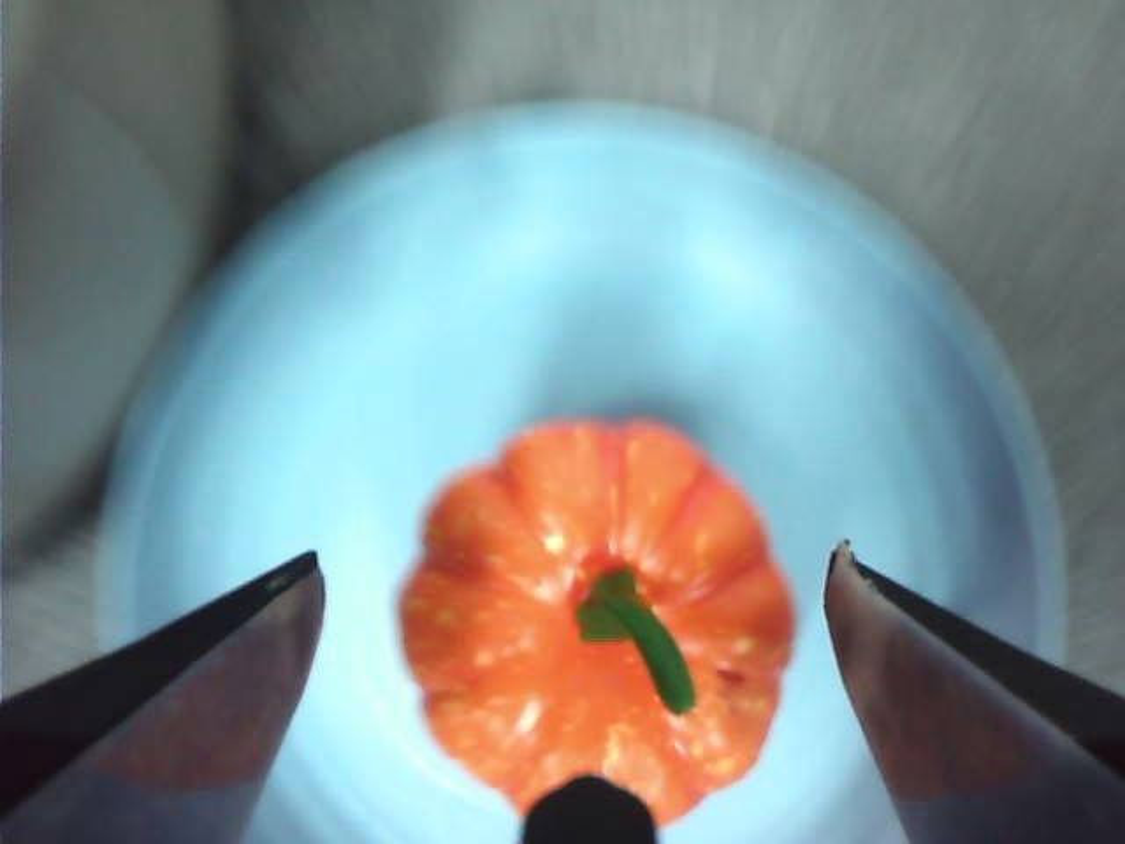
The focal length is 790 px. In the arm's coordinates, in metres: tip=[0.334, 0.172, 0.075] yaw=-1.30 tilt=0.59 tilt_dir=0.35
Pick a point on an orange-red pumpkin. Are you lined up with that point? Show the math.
Orange-red pumpkin: pixel (598, 642)
Where the gripper would land: (576, 573)
Gap right in the image ≈ 0.003 m
Gap up in the image ≈ -0.011 m
Image right, in the arm's axes = (cos(yaw), sin(yaw)) = (cos(-1.30), sin(-1.30)) = (0.267, -0.964)
Image up, in the arm's axes = (-sin(yaw), cos(yaw)) = (0.964, 0.267)
Move = gap right * image right + gap up * image up = 0.003 * (0.267, -0.964) + (-0.011) * (0.964, 0.267) = (-0.010, -0.006) m
Target = tip + move = (0.334, 0.172) + (-0.010, -0.006) = (0.324, 0.166) m
Distance to move = sqrt((-0.010)^2 + (-0.006)^2) = 0.012 m
Lined up (within 0.02 m)? 0.012 < 0.02, so yes
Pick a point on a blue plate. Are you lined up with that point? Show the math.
Blue plate: pixel (580, 264)
Where the gripper would land: (576, 573)
Gap right in the image ≈ -0.002 m
Gap up in the image ≈ 0.078 m
Image right, in the arm's axes = (cos(yaw), sin(yaw)) = (cos(-1.30), sin(-1.30)) = (0.267, -0.964)
Image up, in the arm's axes = (-sin(yaw), cos(yaw)) = (0.964, 0.267)
Move = gap right * image right + gap up * image up = -0.002 * (0.267, -0.964) + 0.078 * (0.964, 0.267) = (0.075, 0.023) m
Target = tip + move = (0.334, 0.172) + (0.075, 0.023) = (0.409, 0.195) m
Distance to move = sqrt(0.075^2 + 0.023^2) = 0.078 m
Lined up (within 0.02 m)? 0.078 >= 0.02, so no
